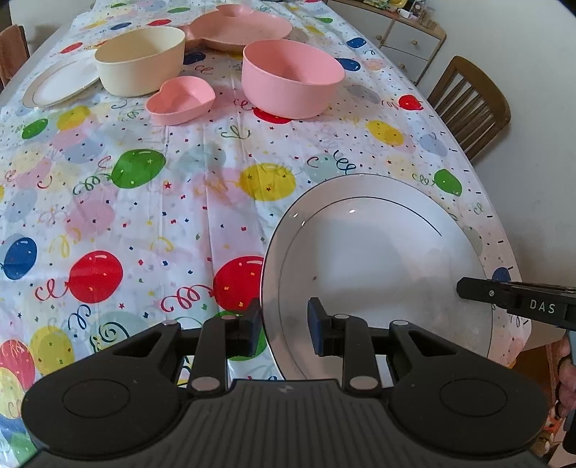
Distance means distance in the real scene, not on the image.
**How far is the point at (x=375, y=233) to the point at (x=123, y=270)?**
Roughly 19.3 cm.

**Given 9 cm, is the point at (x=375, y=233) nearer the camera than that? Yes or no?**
No.

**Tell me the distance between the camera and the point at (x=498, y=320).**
Roughly 22.2 cm.

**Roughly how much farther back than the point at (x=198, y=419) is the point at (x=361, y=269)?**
Roughly 15.2 cm.

